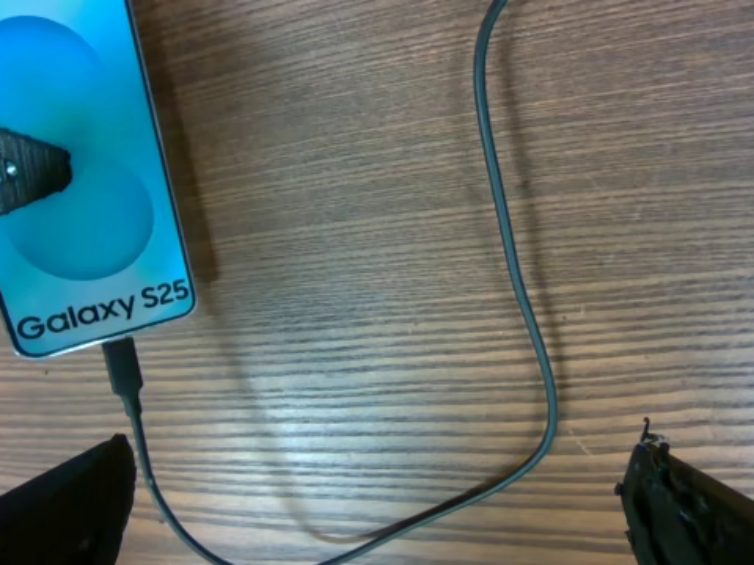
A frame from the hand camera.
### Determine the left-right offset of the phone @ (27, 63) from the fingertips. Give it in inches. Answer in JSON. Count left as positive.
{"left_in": 5}

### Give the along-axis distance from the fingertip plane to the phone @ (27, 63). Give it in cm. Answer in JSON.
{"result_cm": 12}

